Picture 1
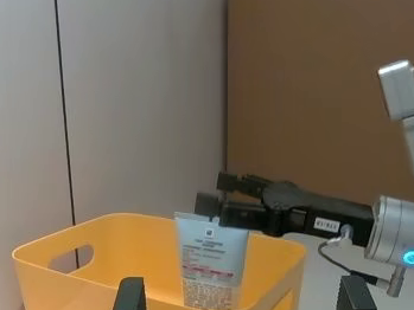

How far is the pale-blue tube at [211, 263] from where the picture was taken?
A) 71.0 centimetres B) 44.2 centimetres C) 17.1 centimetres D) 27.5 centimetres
B) 44.2 centimetres
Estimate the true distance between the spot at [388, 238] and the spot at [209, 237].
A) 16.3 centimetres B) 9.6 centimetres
A) 16.3 centimetres
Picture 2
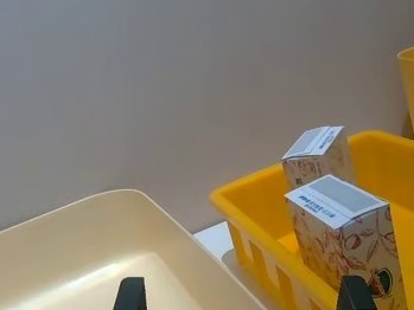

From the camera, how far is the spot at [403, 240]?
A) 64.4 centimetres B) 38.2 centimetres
B) 38.2 centimetres
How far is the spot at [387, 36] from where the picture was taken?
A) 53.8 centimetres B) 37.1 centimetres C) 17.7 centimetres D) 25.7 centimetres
A) 53.8 centimetres
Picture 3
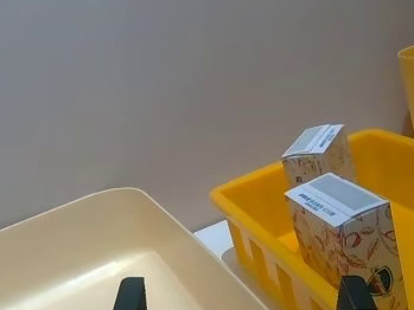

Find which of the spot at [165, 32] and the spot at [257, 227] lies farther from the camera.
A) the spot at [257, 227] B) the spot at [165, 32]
B) the spot at [165, 32]
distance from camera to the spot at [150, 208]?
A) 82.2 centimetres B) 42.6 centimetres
B) 42.6 centimetres
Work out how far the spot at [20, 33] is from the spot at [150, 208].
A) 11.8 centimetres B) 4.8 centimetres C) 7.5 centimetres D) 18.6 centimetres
D) 18.6 centimetres
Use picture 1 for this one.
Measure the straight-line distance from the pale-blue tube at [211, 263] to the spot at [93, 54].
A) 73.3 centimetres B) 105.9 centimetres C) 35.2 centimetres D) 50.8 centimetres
C) 35.2 centimetres
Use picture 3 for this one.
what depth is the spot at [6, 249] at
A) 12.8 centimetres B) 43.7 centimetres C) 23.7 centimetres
B) 43.7 centimetres
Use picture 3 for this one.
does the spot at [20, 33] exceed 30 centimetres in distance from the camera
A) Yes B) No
A) Yes
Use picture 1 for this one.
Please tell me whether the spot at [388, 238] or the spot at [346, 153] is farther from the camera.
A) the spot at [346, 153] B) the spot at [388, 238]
A) the spot at [346, 153]
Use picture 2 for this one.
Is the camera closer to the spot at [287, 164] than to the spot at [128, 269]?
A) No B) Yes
B) Yes
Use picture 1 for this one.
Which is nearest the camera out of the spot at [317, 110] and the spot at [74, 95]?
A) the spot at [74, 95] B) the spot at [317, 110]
A) the spot at [74, 95]
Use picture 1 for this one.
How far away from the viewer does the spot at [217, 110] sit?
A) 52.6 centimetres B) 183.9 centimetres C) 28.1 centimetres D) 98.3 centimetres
D) 98.3 centimetres
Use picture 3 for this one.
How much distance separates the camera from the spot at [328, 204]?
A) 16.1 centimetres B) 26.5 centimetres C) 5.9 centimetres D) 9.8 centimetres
B) 26.5 centimetres
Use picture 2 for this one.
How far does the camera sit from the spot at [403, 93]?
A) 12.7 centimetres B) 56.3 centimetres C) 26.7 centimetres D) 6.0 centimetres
B) 56.3 centimetres
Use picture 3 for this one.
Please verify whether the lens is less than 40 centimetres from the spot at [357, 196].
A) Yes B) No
A) Yes
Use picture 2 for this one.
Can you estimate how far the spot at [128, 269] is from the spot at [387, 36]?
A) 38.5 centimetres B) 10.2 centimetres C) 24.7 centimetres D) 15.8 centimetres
A) 38.5 centimetres
